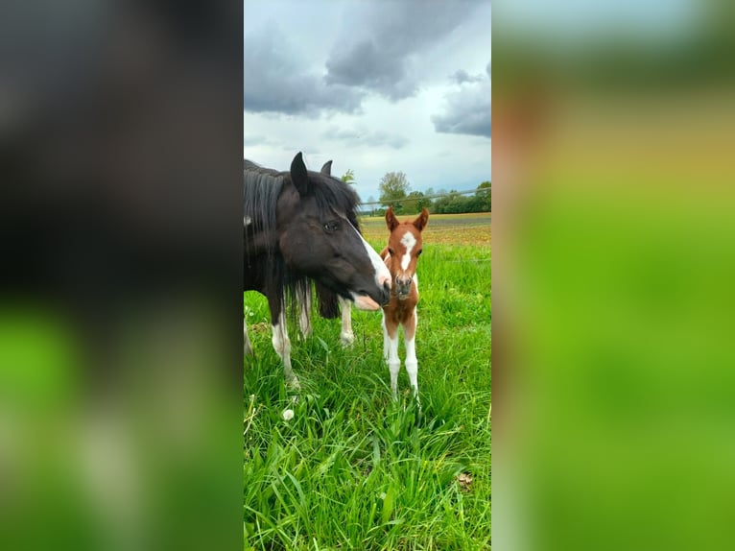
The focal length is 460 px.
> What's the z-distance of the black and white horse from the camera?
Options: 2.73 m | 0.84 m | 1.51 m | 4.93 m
2.73 m
